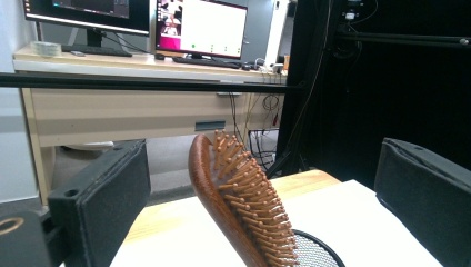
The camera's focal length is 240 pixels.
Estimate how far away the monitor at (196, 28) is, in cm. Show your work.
Physical size ~ 60.8 cm
Opposite edges: (156, 27), (243, 30)
Size in the image = sqrt((243 - 156)**2 + (30 - 27)**2) = 87 px
Distance from the camera = focal length * physical size / size in the image = 240 * 60.8 / 87 = 167.7 cm
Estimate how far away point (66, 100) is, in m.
1.115
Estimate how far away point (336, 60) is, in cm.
138.0
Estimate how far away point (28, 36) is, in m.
1.293
